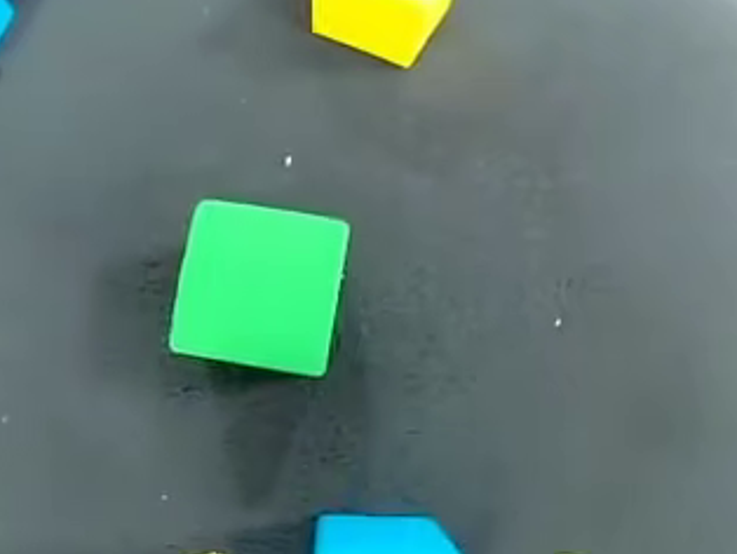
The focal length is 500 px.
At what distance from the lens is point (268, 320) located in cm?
8.8

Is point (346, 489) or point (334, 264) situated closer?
point (334, 264)

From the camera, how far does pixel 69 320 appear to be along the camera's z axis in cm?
11.3

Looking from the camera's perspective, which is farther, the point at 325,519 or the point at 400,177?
the point at 400,177

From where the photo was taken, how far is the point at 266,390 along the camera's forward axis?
0.374 feet

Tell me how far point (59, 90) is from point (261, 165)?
7.5cm

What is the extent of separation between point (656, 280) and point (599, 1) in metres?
0.11

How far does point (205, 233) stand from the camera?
3.53 inches

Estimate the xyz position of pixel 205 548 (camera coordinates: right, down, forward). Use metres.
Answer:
(-0.042, 0.066, 0.105)

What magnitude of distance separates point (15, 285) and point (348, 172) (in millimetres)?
97

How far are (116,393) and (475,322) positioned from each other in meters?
0.09

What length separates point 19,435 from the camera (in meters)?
0.10

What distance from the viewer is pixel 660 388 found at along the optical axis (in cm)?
12.4

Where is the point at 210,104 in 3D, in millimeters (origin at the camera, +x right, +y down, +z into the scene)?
(-43, -49, 126)

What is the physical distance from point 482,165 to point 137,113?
0.316 ft

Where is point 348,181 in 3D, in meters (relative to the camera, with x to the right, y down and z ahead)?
(-0.005, -0.025, 0.125)

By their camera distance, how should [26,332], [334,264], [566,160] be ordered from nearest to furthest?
[334,264] < [26,332] < [566,160]

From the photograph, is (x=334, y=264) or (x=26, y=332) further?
(x=26, y=332)

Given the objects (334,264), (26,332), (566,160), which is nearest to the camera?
(334,264)

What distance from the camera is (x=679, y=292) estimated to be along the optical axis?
130 millimetres

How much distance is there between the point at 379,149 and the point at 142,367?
82 mm

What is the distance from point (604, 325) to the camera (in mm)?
125

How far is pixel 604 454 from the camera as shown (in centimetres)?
11.9
